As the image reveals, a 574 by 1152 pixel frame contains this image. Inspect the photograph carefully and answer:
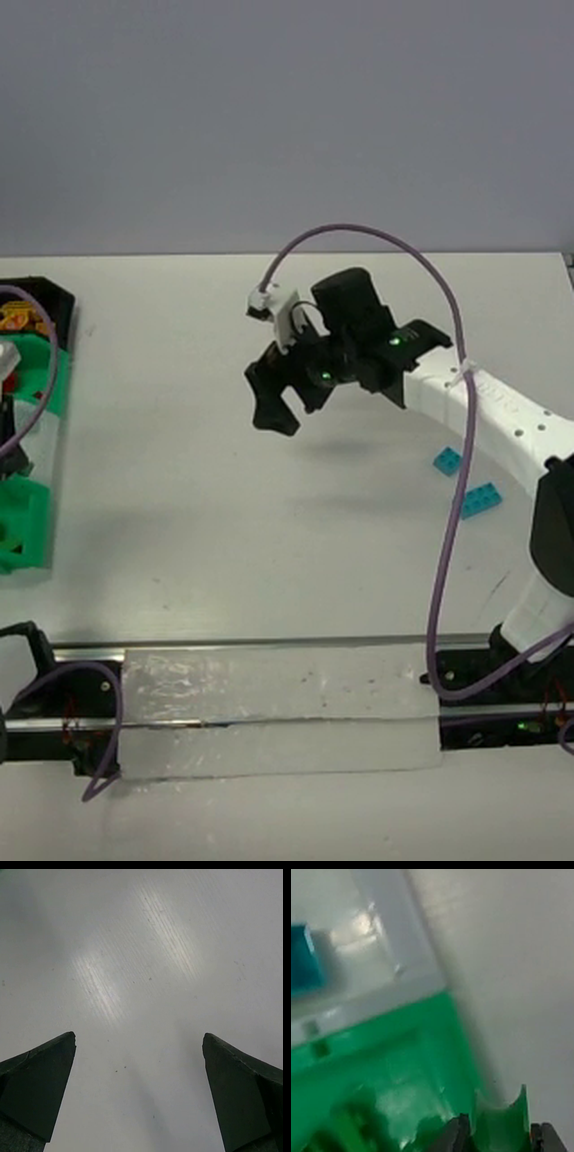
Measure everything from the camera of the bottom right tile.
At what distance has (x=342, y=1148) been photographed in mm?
313

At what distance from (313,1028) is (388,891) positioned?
0.253 ft

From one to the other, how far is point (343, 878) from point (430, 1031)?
9.8 cm

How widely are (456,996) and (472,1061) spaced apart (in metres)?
0.044

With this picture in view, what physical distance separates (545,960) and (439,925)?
0.201 ft

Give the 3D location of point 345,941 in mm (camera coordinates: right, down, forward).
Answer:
(-45, -36, 317)

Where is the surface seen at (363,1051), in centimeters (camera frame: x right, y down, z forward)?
(-3.7, 2.3, 31.9)

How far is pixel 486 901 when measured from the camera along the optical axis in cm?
31.2

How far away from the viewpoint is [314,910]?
0.316 metres

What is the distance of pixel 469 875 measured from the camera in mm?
311

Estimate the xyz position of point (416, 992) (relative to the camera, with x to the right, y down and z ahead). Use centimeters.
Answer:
(-0.7, -0.8, 27.2)

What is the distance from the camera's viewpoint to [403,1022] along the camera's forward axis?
0.262 metres

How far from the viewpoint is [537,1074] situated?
318 mm

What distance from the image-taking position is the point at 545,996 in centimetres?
31.4

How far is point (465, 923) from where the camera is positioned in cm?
31.4

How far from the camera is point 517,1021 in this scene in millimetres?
316
